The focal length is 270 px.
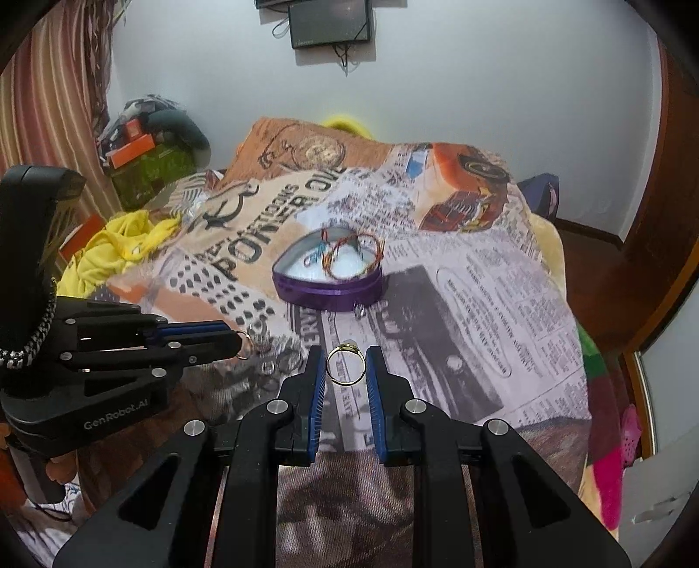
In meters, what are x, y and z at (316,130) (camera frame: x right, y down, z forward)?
(-0.064, -0.429, 0.640)

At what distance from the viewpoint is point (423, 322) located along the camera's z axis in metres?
0.219

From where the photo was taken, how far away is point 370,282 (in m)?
0.231

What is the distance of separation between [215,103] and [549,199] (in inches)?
76.15

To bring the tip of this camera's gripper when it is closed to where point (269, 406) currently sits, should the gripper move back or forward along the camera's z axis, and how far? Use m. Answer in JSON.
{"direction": "back", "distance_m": 0.052}

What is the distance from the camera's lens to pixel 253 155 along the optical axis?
61.9 centimetres

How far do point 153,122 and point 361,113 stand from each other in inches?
47.12

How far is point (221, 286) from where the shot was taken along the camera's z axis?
0.859 feet

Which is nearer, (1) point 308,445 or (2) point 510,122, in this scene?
(1) point 308,445

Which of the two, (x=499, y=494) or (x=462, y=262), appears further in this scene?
(x=462, y=262)

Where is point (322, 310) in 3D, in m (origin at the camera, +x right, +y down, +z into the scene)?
(-0.017, 0.020, 0.242)

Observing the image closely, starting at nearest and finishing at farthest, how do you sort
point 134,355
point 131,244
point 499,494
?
point 499,494, point 134,355, point 131,244

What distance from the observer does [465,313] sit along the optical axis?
0.220 m

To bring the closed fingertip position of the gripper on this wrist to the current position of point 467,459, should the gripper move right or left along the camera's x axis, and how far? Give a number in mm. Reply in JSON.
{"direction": "right", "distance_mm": 35}

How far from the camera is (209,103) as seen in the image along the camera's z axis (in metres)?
1.227

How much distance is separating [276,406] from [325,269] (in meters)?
0.188

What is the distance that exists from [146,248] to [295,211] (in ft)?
1.275

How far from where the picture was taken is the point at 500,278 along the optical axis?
0.249 metres

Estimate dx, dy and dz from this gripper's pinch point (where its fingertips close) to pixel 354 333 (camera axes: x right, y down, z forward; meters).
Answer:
(0.010, 0.000, 0.087)

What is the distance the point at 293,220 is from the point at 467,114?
1289 mm

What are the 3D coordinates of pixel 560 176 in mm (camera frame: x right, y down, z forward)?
(1289, -660, 1082)

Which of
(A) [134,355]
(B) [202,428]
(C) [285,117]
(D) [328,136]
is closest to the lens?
(B) [202,428]

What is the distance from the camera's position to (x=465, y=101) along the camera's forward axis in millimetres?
1000

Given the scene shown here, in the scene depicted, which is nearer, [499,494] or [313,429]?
[499,494]

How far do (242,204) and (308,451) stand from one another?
1.235ft

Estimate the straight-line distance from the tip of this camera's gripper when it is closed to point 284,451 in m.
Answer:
0.068

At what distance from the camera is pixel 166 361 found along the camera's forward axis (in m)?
0.104
